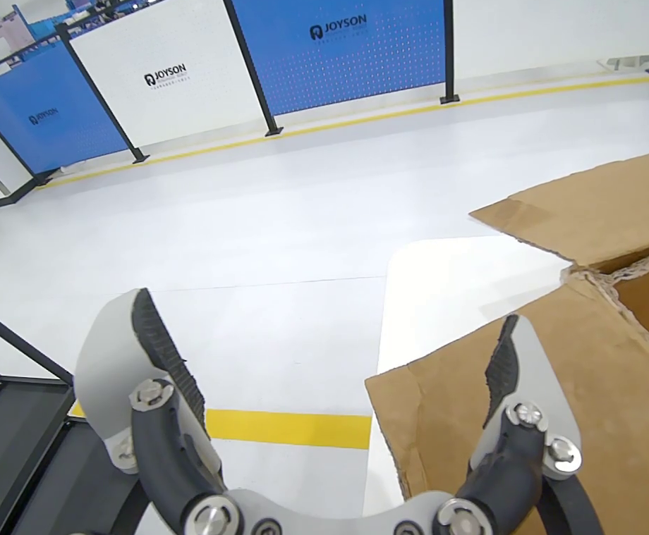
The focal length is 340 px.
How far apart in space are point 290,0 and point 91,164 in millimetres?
2563

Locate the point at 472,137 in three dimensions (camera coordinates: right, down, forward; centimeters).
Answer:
(89.5, -78.7, 208.2)

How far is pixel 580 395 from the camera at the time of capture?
4.97 inches

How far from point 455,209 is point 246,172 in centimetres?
150.6

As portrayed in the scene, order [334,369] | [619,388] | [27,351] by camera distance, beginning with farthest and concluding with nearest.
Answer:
[334,369] → [27,351] → [619,388]

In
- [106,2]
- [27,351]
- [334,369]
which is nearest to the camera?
[27,351]

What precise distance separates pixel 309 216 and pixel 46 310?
1490mm

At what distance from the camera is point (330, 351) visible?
117.0cm

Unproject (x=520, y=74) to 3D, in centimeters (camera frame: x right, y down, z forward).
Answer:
(140.7, -139.5, 245.5)

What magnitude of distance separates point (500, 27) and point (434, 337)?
9.025 feet

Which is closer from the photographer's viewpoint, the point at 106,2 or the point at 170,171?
the point at 170,171

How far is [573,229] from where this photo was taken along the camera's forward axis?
7.64 inches

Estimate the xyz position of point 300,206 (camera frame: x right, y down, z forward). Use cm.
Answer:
(-13.4, -33.9, 193.3)

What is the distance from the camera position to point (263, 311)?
1.39 meters

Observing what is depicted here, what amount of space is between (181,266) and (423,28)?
2203mm

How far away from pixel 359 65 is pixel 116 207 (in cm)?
206.2

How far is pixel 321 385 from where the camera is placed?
42.41 inches

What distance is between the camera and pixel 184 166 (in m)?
2.83

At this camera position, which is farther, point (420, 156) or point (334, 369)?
point (420, 156)

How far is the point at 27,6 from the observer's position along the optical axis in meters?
5.46

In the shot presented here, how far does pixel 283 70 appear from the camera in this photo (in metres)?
2.64

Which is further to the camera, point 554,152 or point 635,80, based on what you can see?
point 635,80

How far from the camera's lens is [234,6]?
2.41 meters
